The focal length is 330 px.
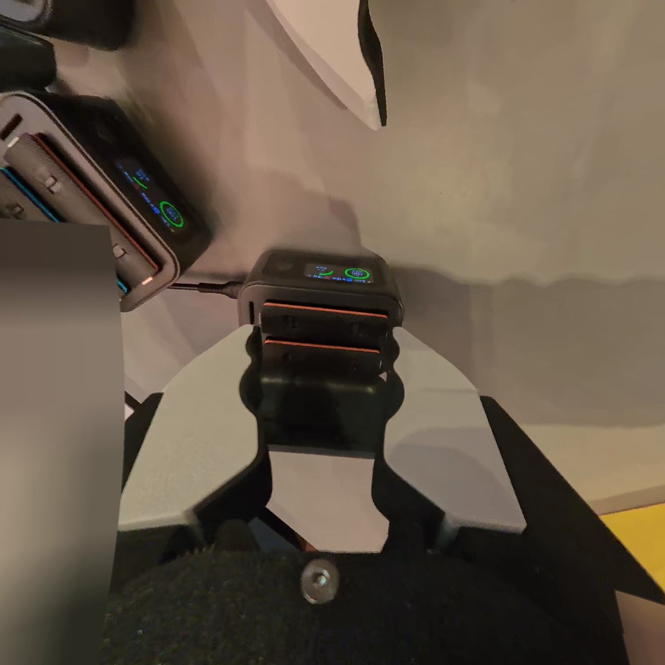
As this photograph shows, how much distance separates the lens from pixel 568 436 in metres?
0.262

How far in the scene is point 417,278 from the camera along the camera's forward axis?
0.195m

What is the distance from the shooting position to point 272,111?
0.154m

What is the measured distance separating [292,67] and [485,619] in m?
0.186

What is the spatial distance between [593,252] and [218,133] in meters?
0.201

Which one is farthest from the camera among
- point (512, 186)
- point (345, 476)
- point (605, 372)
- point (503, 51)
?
point (345, 476)

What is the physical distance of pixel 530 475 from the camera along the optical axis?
6.9 centimetres

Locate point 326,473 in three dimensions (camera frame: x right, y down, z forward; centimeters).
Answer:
(-0.7, 13.0, 29.5)

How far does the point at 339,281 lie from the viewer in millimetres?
154

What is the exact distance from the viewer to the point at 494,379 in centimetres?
23.3

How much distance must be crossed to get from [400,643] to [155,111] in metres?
0.201

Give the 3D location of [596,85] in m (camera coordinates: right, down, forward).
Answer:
(0.110, -0.102, 0.148)

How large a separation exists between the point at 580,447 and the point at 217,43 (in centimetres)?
35.0

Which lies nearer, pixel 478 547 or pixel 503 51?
pixel 478 547

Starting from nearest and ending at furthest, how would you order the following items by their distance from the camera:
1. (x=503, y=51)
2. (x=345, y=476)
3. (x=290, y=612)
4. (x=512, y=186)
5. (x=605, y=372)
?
(x=290, y=612) < (x=503, y=51) < (x=512, y=186) < (x=605, y=372) < (x=345, y=476)

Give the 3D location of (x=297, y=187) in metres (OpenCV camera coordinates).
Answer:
(-0.018, -0.072, 0.170)

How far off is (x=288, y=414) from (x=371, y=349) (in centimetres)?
5.1

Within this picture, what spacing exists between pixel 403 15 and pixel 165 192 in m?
0.121

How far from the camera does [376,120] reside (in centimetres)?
11.8

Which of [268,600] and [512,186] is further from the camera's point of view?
[512,186]

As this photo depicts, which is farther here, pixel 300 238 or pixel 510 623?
pixel 300 238

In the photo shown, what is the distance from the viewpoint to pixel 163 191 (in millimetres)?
153

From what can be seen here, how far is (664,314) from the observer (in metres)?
0.204
